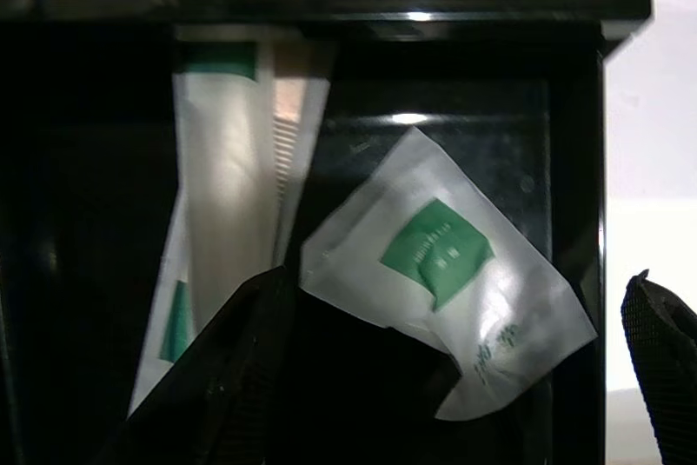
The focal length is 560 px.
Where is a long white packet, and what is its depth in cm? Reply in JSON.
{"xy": [421, 262], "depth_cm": 17.3}
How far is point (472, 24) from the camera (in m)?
0.147
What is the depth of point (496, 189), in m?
0.199
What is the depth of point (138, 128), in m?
0.191
